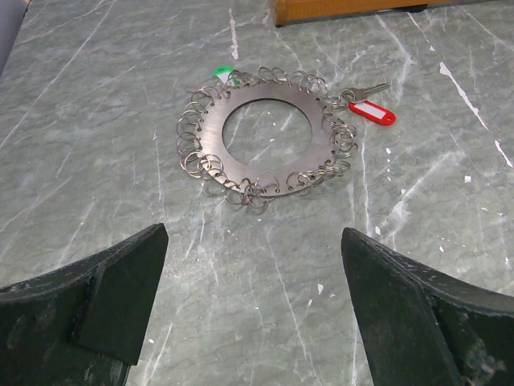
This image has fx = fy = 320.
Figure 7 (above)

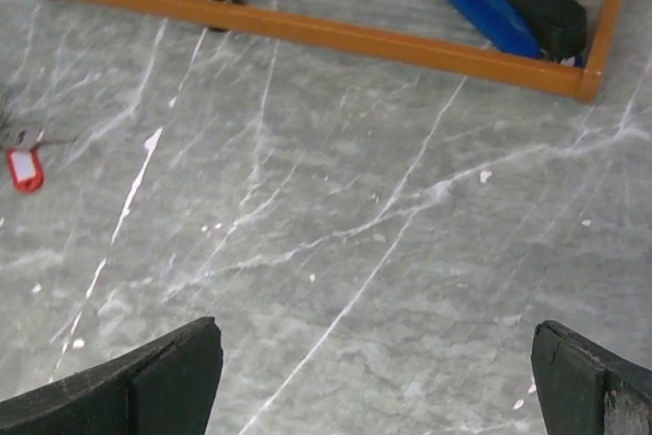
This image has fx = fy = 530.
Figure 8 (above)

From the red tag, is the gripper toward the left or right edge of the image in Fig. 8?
right
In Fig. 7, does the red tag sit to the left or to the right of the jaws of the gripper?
right
